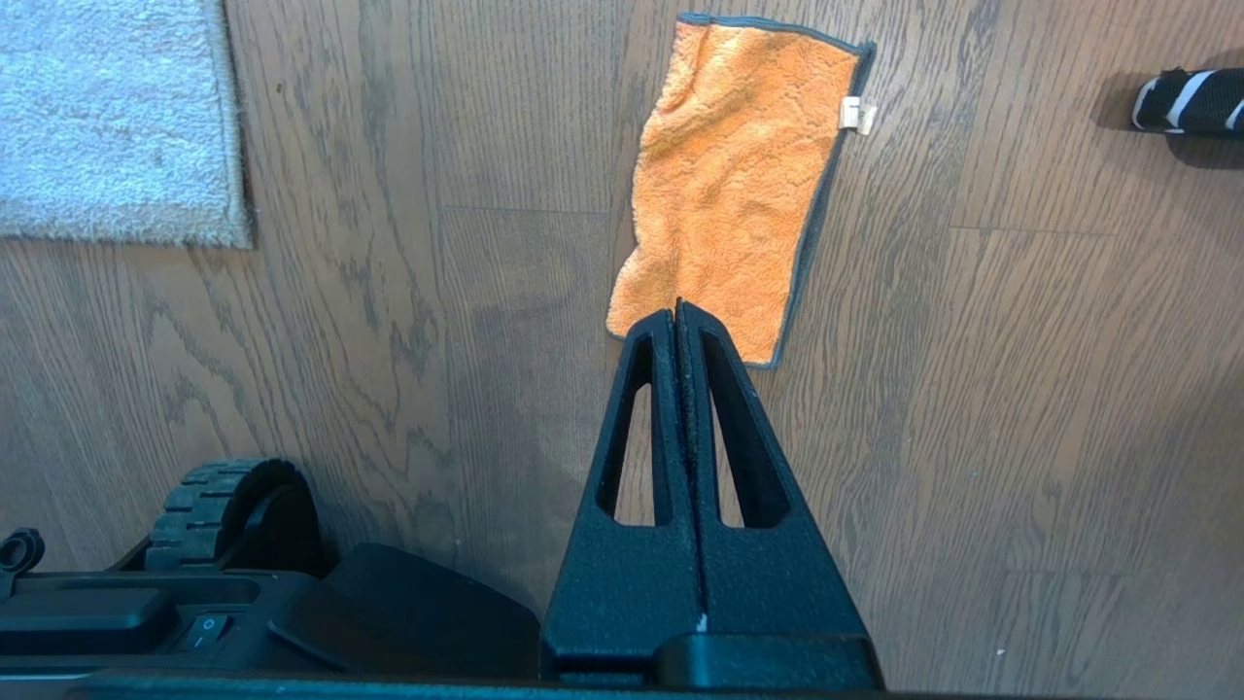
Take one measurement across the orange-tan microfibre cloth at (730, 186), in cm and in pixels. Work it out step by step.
Real size: about 14.1 cm
Edge pixels: (637, 160), (824, 213)
Apparent size = sqrt((824 - 637)^2 + (213 - 160)^2) = 194 px
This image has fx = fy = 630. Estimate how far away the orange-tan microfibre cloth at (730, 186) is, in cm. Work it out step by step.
Distance = focal length * real size / apparent size = 630 * 14.1 / 194 = 45.8 cm
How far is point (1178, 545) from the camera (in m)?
0.561
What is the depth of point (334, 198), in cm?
46.6
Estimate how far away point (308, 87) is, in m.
0.438
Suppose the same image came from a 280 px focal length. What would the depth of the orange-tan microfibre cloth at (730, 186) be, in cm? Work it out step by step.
Distance = focal length * real size / apparent size = 280 * 14.1 / 194 = 20.4 cm
